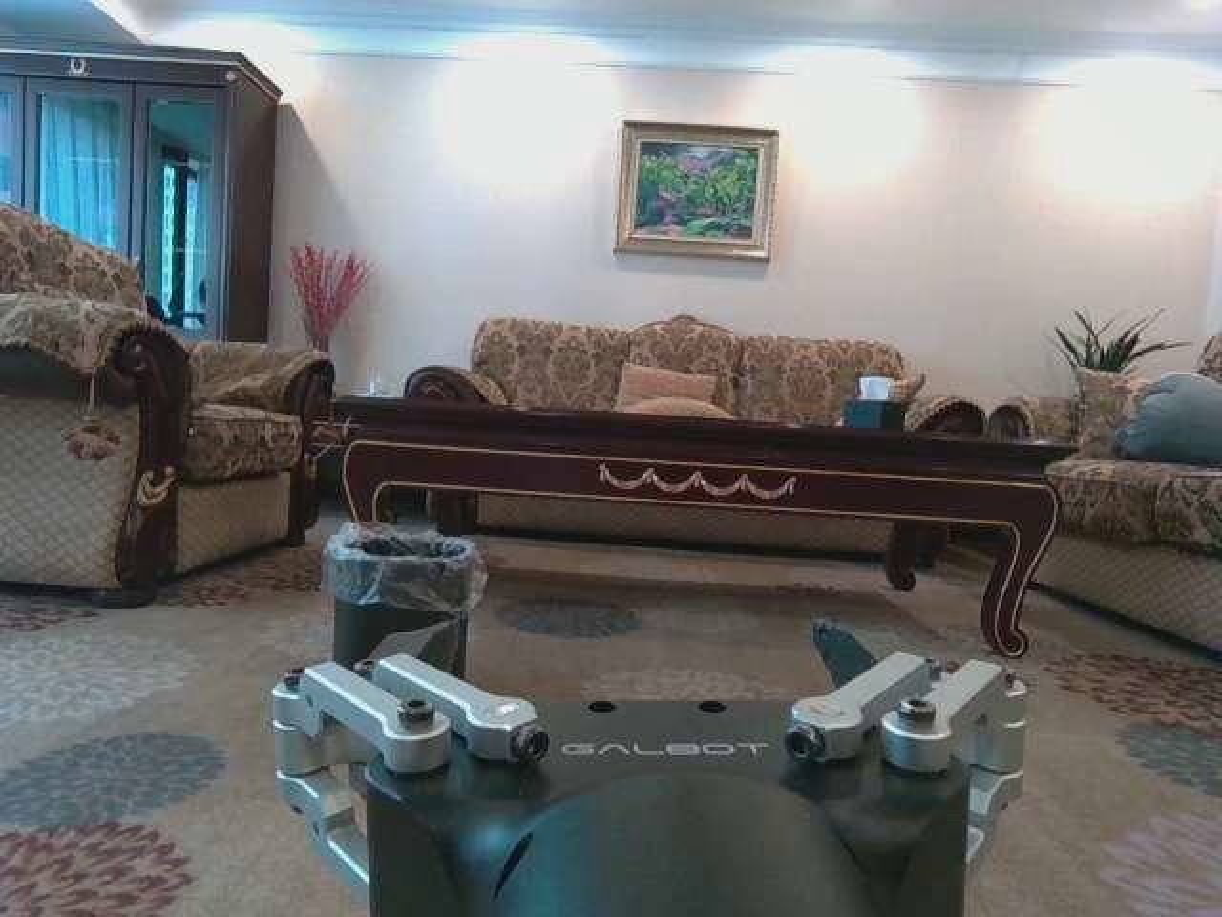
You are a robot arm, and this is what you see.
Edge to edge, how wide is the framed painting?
77.1 cm
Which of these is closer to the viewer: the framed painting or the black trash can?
the black trash can
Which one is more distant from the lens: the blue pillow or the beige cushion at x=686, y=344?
the beige cushion
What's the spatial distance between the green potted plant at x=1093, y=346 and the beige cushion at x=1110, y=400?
135.4 cm
